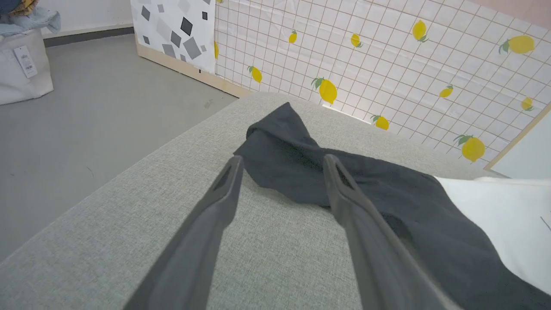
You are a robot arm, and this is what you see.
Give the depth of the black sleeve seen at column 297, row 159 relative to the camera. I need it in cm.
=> ~23.8 centimetres.
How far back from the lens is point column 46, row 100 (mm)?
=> ~842 millimetres.
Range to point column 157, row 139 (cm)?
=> ~79.6 centimetres.
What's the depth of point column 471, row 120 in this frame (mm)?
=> ~727 millimetres.
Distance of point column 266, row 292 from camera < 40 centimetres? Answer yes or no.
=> Yes.
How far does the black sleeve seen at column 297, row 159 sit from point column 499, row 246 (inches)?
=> ~9.5 inches.
